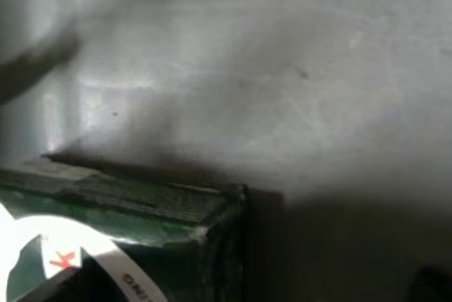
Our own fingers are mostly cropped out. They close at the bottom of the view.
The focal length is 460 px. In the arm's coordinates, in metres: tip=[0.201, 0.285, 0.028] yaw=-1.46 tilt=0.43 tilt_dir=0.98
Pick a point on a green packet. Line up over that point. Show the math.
Green packet: at (56, 212)
Going straight down, the gripper lands at: (254, 277)
Error right in the image ≈ -0.038 m
Error up in the image ≈ 0.016 m
Image right, in the arm's axes = (cos(yaw), sin(yaw)) = (cos(-1.46), sin(-1.46)) = (0.111, -0.994)
Image up, in the arm's axes = (-sin(yaw), cos(yaw)) = (0.994, 0.111)
Move = error right × image right + error up × image up = -0.038 × (0.111, -0.994) + 0.016 × (0.994, 0.111) = (0.012, 0.040) m
New position = tip + move = (0.201, 0.285) + (0.012, 0.040) = (0.213, 0.325) m
Distance to move = √(0.012² + 0.040²) = 0.042 m
Already lined up (within 0.02 m)? 0.042 ≥ 0.02, so no
